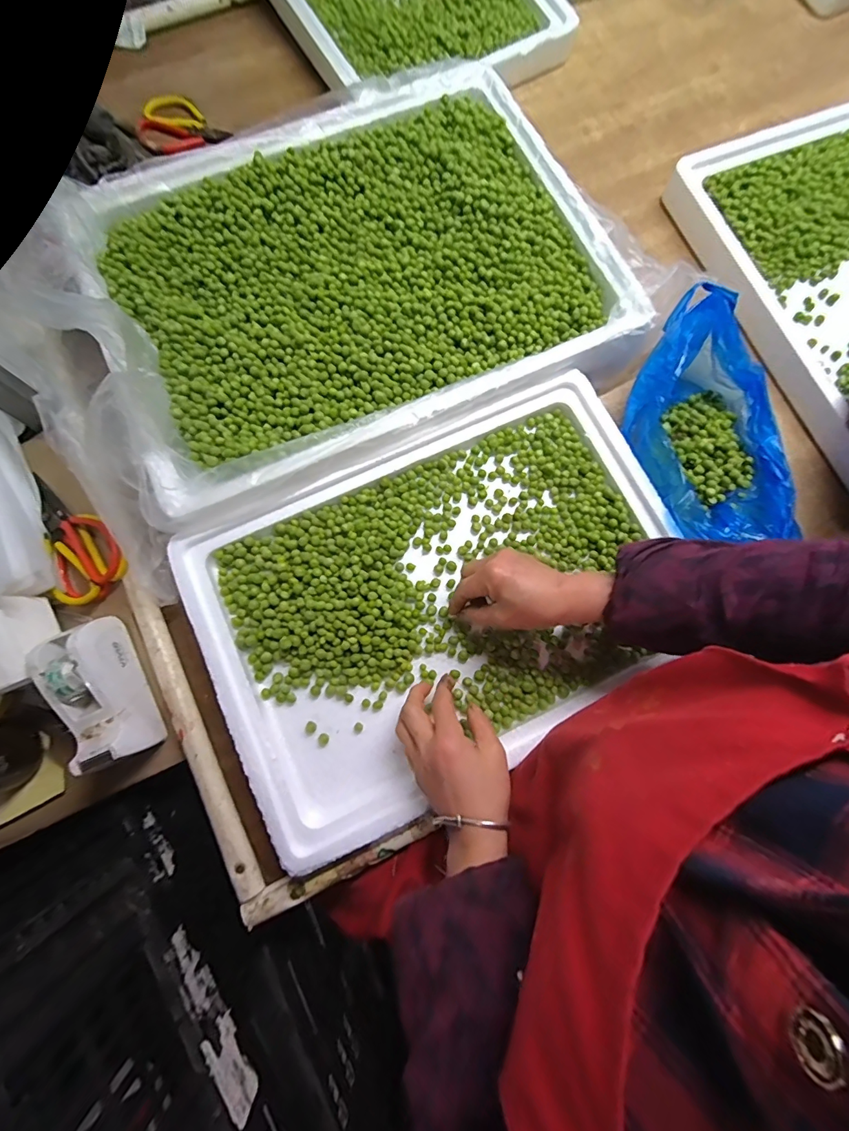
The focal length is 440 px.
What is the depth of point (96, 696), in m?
0.396
